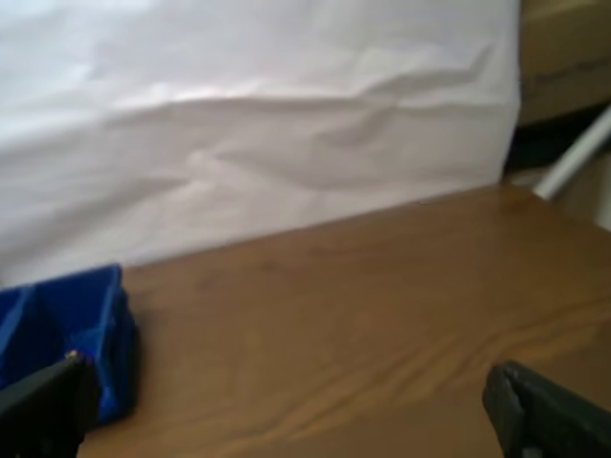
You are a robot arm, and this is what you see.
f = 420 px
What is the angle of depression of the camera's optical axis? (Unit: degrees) 29
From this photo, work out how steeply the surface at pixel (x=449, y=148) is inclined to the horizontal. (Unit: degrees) 87
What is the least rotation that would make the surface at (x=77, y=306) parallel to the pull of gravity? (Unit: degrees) 2
